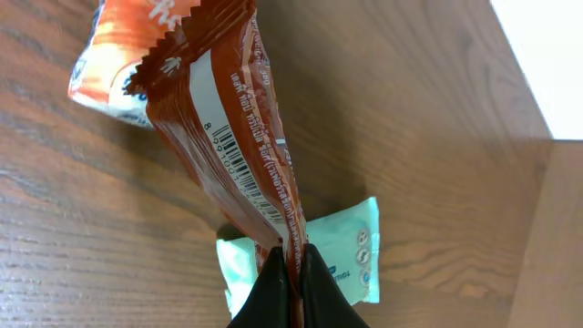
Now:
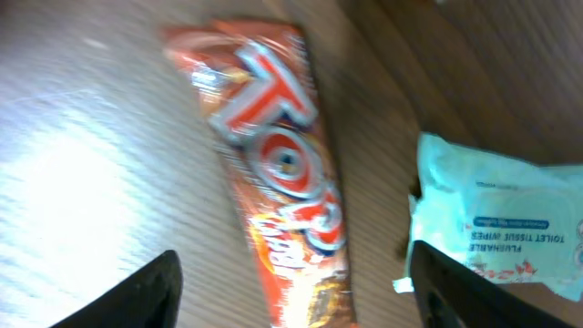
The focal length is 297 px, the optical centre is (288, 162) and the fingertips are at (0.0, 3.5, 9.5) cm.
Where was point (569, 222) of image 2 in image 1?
[349, 258]
